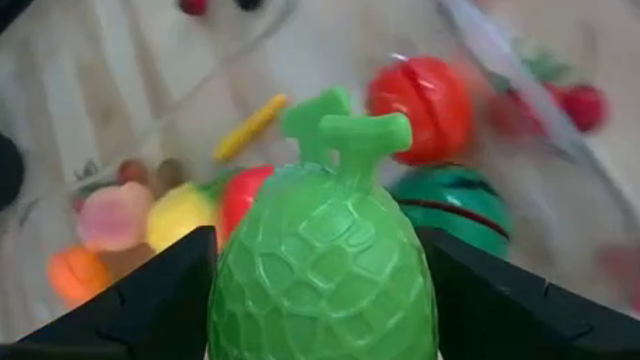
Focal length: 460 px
[INFO] more distant of point <520, 94> / the green fruit at <322, 299>: point <520, 94>
[INFO] point <86, 93> or point <611, 318> in front: point <611, 318>
[INFO] point <111, 189> depth estimate: 12.4 in
[INFO] depth to point <282, 280>: 3.1 in
